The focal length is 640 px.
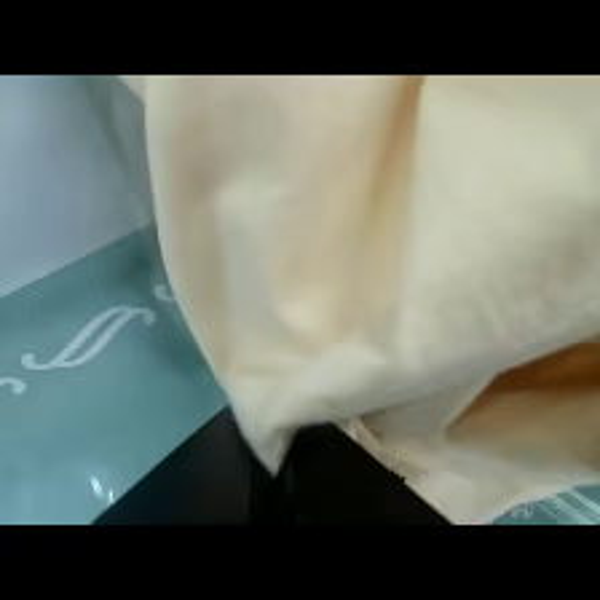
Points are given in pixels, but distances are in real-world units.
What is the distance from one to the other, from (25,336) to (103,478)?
4.2cm

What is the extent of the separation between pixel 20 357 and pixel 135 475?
42 mm

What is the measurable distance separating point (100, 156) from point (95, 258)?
0.023 meters

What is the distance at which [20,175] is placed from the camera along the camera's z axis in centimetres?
13.7

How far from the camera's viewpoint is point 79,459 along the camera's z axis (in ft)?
0.526

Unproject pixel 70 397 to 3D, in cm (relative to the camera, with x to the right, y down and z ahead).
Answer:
(-5.0, 2.1, 15.6)

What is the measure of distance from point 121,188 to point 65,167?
0.013 m

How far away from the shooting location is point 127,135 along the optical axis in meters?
0.139

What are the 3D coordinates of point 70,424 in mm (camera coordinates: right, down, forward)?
(-51, 28, 157)

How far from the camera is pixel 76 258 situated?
5.76 inches

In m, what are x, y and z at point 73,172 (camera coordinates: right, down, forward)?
(-0.045, -0.030, 0.141)

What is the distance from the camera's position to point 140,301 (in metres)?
0.153

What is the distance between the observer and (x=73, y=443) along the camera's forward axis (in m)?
0.159

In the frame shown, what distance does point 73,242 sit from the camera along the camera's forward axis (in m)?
0.145

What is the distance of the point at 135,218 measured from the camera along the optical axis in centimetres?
14.7

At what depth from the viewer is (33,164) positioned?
5.42 inches

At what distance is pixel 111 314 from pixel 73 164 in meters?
0.036
